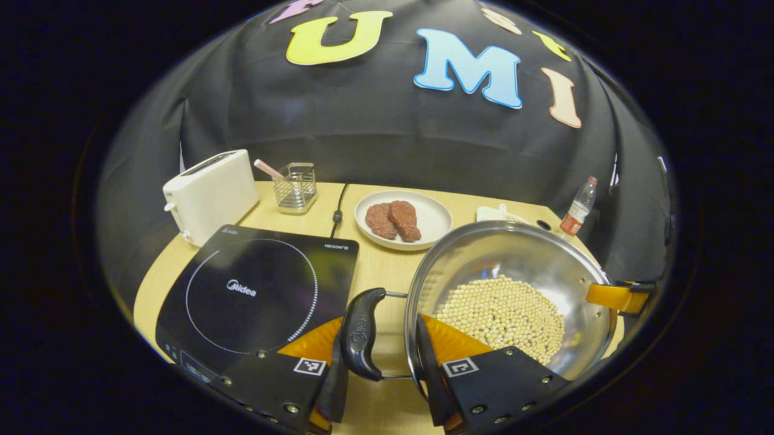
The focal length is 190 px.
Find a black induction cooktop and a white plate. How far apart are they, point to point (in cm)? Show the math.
Black induction cooktop: pixel (264, 281), depth ~ 20.1 cm
White plate: pixel (433, 216), depth ~ 45.9 cm
Gap in the image plane ~ 29.0 cm
Depth gap = 45.9 - 20.1 = 25.8 cm
Distance = sqrt(gap in the image plane**2 + depth gap**2) = sqrt(29.0**2 + 25.8**2) = 38.8 cm
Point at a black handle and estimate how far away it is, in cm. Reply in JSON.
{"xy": [358, 325], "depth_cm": 10.2}
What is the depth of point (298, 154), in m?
0.56
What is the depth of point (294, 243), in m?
0.27
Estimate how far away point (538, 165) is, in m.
0.54
